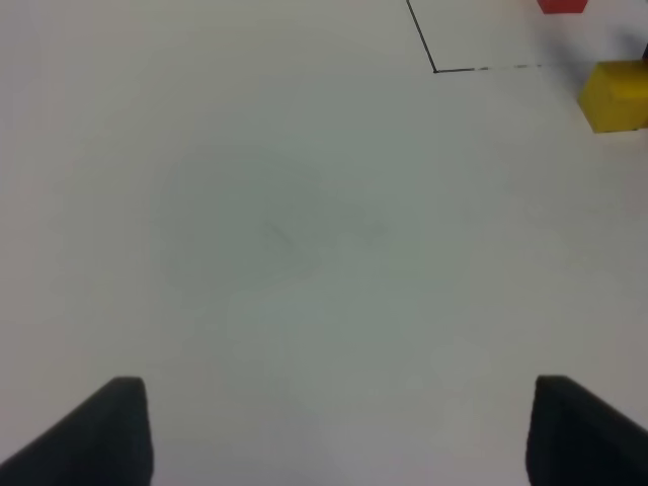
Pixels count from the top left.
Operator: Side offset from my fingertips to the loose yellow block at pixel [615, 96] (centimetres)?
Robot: right by 21.3 cm
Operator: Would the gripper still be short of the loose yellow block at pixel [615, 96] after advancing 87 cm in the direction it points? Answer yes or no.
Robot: no
